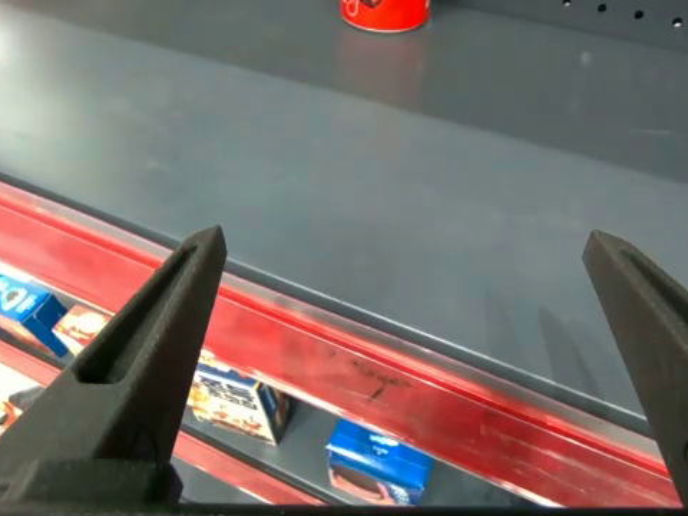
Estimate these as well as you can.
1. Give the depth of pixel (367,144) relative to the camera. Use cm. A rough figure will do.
23 centimeters
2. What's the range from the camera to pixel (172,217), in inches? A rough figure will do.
8 inches
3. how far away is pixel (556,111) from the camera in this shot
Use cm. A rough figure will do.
25 centimeters
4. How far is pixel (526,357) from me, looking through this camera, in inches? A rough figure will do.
6 inches
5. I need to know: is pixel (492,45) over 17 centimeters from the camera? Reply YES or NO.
YES
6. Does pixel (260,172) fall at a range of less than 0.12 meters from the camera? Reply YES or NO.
NO
